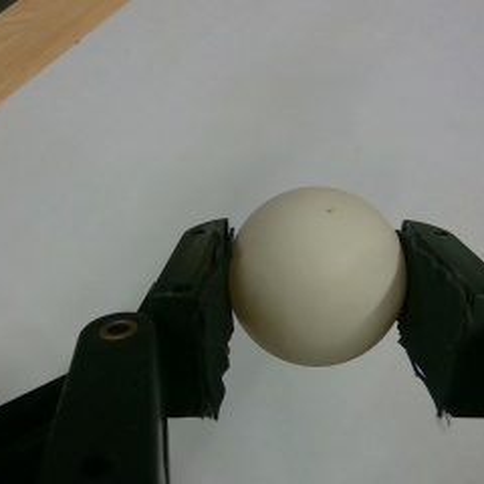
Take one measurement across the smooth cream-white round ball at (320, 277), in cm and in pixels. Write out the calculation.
Physical size ≈ 3.6 cm
Edges: (230, 277), (404, 277)
Size in the image = 404 - 230 = 174 px
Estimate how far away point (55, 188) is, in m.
0.285
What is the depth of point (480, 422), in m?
0.235
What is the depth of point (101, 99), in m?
0.311
